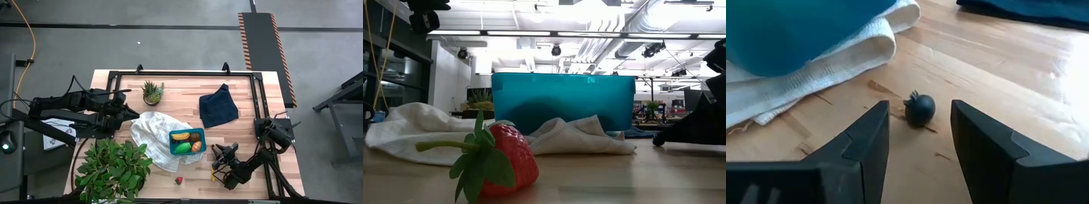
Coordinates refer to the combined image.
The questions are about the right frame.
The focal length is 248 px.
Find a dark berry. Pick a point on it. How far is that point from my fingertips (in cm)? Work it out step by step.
Where the fingertips would meet: at (924, 110), depth ≈ 10.9 cm
Dark berry: at (919, 108), depth ≈ 11.5 cm
Forward = object depth - fingertip depth = 11.5 - 10.9 = 0.6 cm
Right of the fingertips ≈ -0.2 cm
Down from the fingertips ≈ 0.0 cm
Total distance = √(forward² + right² + down²) = √(0.6² + (-0.2)² + 0.0²) = 0.6 cm
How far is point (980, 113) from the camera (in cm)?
8.9
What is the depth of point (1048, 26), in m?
0.17
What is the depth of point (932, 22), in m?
0.19
